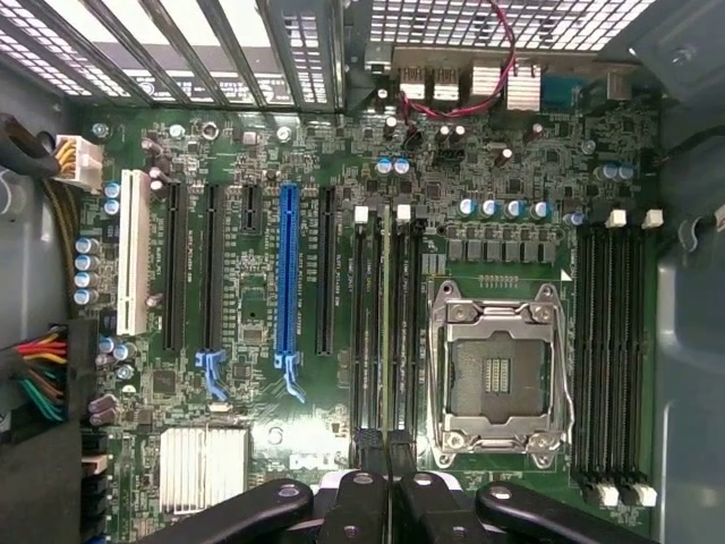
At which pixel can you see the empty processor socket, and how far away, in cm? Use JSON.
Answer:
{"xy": [496, 373], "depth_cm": 24.4}

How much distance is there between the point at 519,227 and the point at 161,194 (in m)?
0.196

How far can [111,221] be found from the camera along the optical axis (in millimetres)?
240

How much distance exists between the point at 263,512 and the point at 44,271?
0.207m

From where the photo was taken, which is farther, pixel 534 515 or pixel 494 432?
pixel 494 432

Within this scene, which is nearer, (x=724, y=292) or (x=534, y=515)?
(x=534, y=515)

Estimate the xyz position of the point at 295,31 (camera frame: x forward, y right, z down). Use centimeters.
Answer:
(16.5, -2.5, -9.2)

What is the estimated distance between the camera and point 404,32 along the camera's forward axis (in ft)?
0.659

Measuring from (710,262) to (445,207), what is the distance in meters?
0.133

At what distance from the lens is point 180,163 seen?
0.242 m

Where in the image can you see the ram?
[387,330]

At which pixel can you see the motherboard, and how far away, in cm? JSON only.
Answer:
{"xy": [249, 170], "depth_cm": 24.4}

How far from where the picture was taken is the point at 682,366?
233 mm

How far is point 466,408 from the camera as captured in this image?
243mm

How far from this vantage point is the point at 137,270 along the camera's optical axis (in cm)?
23.1

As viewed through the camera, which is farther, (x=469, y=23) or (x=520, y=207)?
(x=520, y=207)

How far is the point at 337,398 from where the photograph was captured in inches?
9.60

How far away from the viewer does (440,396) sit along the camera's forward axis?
0.245 meters

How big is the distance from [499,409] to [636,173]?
154 millimetres

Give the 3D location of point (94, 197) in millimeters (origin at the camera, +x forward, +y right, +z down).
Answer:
(241, -146, -43)
